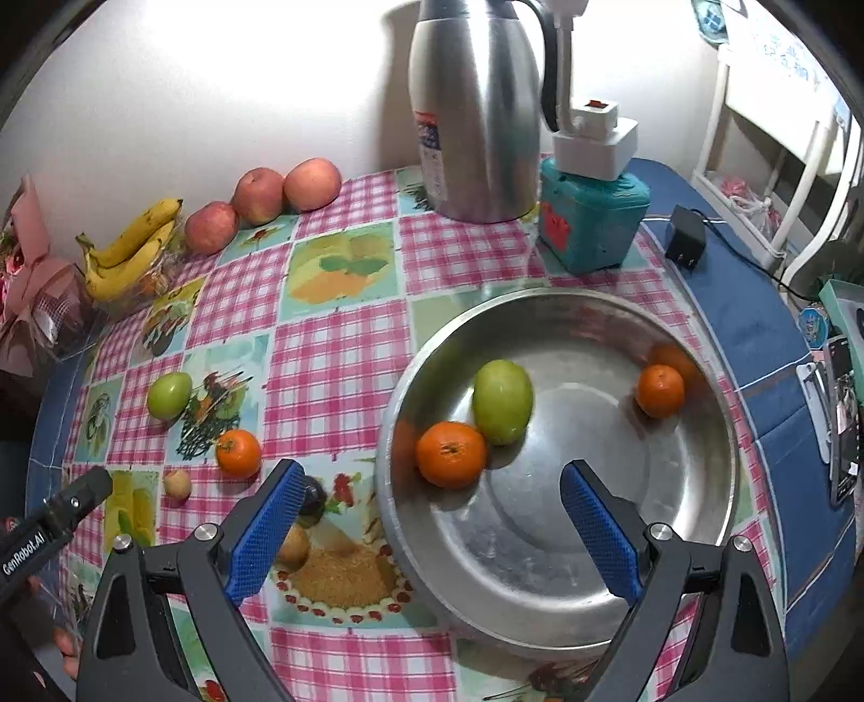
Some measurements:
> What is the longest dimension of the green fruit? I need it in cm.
About 5.2 cm.
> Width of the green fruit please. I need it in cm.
About 3.7 cm.
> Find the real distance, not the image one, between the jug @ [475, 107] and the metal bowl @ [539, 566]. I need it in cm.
About 34.3 cm.
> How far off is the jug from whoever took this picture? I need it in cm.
About 21.3 cm.
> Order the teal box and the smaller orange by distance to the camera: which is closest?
The smaller orange.
